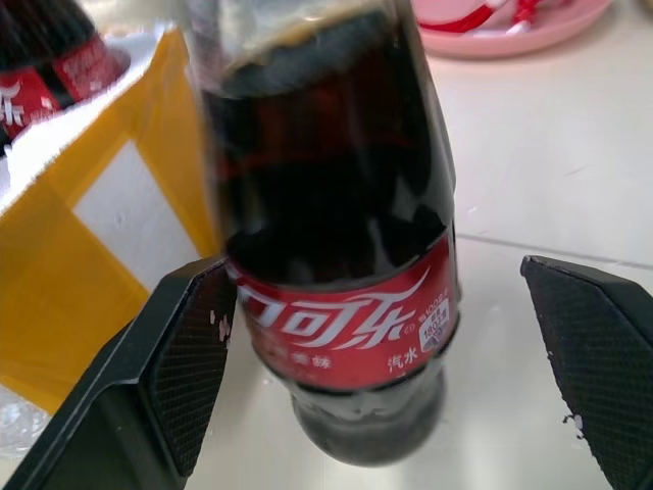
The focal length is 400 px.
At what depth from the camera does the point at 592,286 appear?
73 millimetres

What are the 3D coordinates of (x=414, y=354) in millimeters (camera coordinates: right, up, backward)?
(19, -23, -82)

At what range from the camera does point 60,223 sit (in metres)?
0.113

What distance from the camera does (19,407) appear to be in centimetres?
11.0

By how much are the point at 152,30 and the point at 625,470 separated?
191 mm

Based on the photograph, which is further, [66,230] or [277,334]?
[66,230]

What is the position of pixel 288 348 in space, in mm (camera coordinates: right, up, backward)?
(-7, -21, -82)

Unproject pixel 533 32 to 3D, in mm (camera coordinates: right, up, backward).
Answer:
(167, 168, -314)

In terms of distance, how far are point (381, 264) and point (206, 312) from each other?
33mm

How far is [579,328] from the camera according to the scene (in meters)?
0.077

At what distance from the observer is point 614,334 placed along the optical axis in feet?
0.219

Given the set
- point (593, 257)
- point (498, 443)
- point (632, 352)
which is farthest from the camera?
point (593, 257)

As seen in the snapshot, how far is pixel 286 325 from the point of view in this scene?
0.079 metres

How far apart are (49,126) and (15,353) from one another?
6.9 centimetres

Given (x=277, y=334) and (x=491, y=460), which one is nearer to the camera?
(x=277, y=334)

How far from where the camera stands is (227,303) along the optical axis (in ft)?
0.264

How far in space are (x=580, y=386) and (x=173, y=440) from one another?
0.074 meters

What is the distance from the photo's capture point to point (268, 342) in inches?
3.33

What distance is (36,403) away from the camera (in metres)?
0.109

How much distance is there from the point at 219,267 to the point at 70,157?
0.070 meters

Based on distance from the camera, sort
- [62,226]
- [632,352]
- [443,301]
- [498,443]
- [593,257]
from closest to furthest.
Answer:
[632,352]
[443,301]
[62,226]
[498,443]
[593,257]
